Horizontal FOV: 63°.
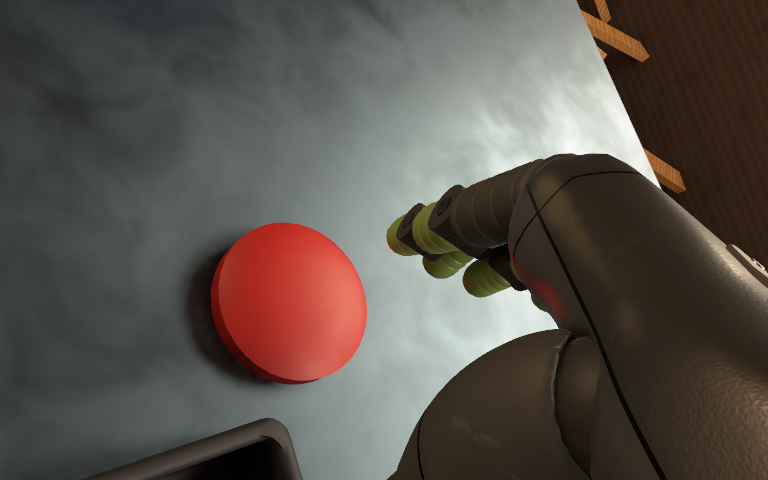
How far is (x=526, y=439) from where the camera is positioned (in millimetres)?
94

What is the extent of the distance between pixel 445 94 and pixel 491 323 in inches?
6.59

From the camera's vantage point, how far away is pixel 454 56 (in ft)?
1.547

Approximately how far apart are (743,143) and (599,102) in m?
1.375

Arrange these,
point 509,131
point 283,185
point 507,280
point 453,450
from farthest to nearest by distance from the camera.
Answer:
point 509,131 > point 283,185 > point 507,280 > point 453,450

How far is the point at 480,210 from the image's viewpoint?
162 millimetres

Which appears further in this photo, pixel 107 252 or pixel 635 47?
pixel 635 47

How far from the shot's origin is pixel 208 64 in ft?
1.118

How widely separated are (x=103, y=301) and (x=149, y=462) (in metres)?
0.077

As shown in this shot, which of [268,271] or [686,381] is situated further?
[268,271]

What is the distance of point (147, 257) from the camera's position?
283 mm

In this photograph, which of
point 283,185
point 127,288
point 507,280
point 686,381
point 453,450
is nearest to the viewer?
point 686,381

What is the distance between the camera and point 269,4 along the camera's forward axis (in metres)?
0.383

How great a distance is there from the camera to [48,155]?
0.274 metres

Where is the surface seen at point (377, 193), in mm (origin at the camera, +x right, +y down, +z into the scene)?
(-4, -28, 376)

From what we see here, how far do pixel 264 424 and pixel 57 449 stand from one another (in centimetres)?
7.7

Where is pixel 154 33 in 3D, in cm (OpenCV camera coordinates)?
(-12.0, -10.8, 32.8)

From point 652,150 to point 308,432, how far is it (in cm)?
184.4

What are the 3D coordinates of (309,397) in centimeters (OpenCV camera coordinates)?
(-3.6, 7.6, 30.3)

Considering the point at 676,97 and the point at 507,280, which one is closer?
the point at 507,280

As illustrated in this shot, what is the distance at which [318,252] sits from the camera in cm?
31.5

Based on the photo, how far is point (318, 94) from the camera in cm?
37.9
